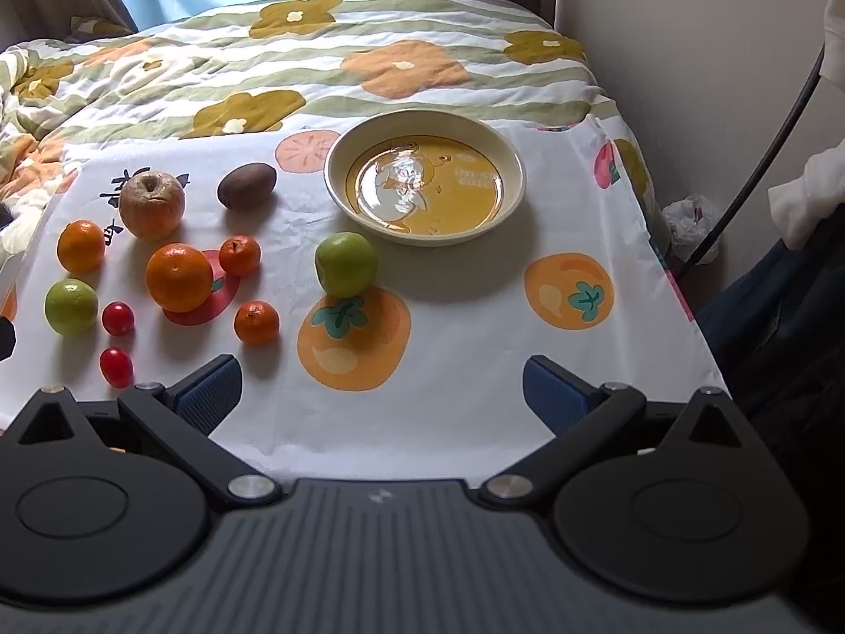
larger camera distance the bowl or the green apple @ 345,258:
The bowl
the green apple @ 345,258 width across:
5.0 cm
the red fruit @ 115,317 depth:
34.7 cm
